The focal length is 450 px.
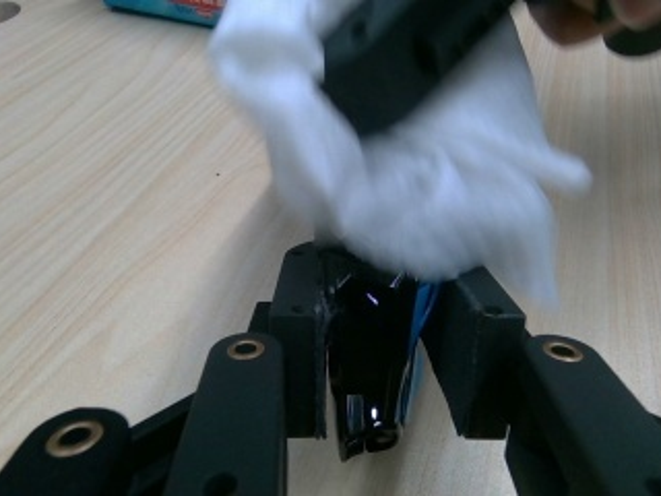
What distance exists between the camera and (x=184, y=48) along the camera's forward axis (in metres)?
0.277

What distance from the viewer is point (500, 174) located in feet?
0.275

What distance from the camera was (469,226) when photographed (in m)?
0.088

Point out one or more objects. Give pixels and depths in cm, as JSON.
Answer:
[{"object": "wipe", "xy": [434, 197], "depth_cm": 8.5}]

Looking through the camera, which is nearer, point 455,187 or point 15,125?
point 455,187

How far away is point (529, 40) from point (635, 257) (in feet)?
0.570

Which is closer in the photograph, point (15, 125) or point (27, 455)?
point (27, 455)

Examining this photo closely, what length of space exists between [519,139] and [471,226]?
1.8cm

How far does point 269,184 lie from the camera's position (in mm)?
194

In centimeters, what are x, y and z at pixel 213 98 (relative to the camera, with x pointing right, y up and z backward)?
(-6.2, 8.0, -24.0)

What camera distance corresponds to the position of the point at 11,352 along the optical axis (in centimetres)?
14.5

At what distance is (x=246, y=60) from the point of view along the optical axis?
0.214ft

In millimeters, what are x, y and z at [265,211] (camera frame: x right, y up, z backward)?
(-26, 15, -183)

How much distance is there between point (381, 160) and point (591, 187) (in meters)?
0.148

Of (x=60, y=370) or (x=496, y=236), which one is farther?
(x=60, y=370)

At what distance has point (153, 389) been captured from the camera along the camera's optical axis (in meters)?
0.135

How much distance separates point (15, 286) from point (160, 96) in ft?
0.418

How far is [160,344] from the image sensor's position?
0.476ft
